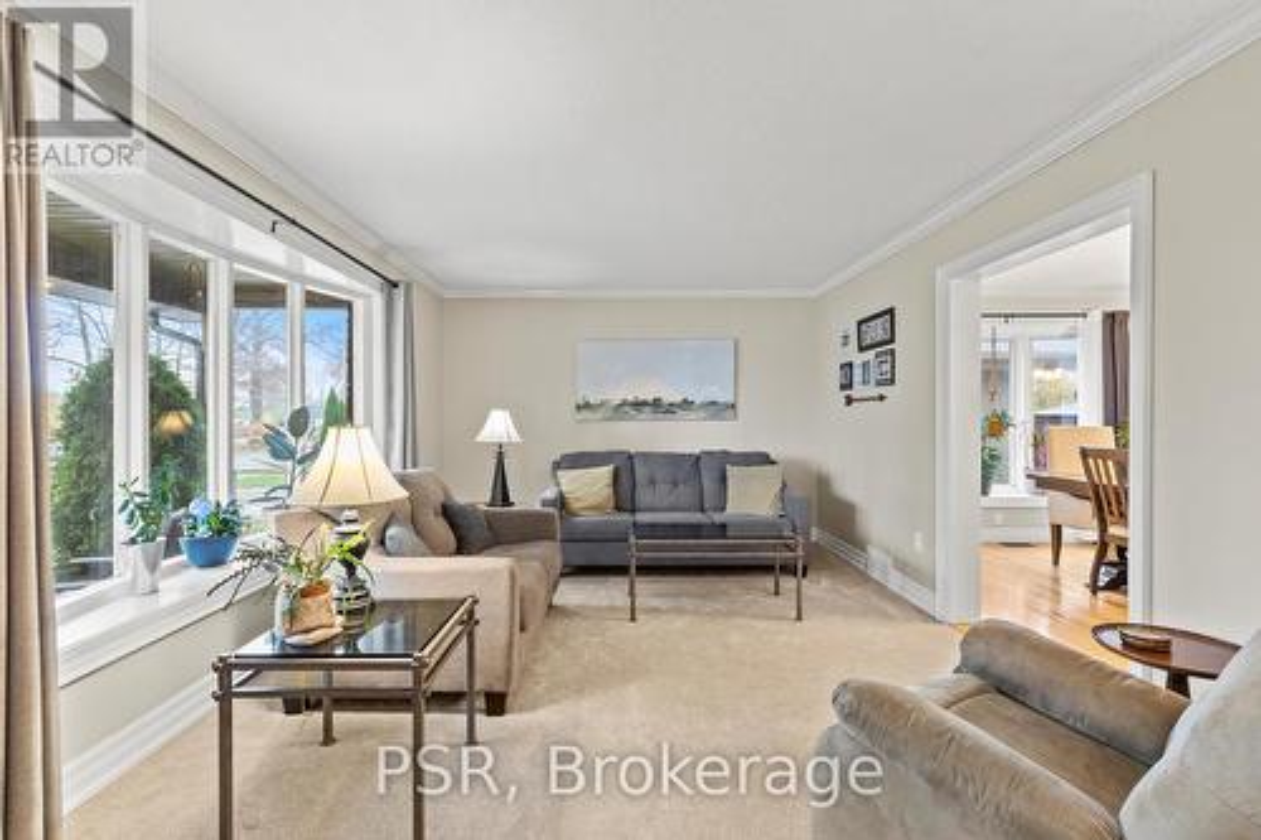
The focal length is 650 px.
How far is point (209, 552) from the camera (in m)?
2.955
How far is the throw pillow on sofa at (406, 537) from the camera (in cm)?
294.1
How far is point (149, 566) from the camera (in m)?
2.599
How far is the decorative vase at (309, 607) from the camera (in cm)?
191.8
